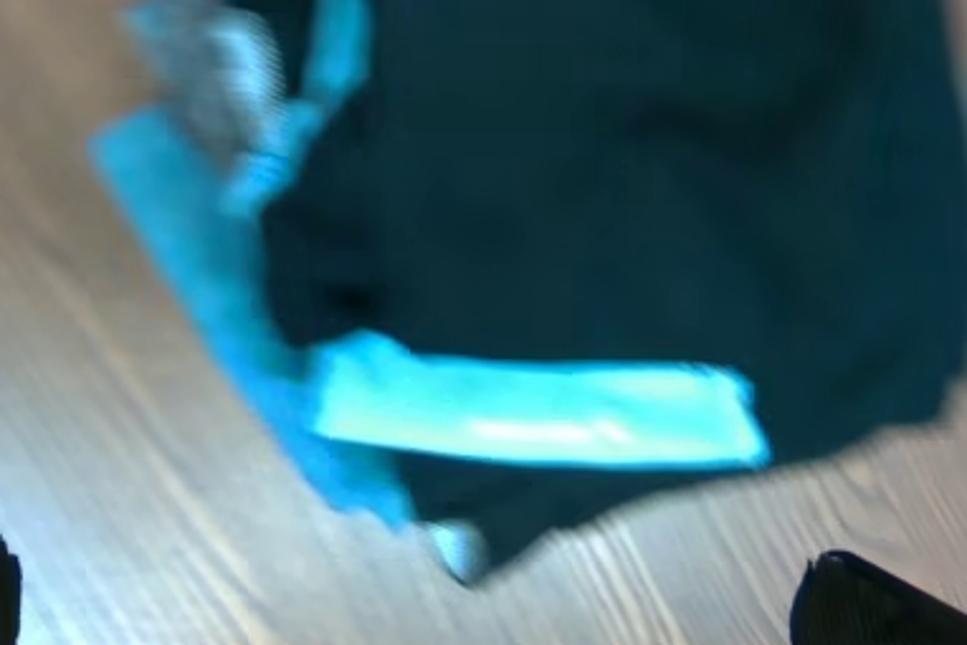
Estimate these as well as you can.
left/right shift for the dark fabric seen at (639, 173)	68 mm right.
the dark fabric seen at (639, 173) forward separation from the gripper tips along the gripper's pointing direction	164 mm.
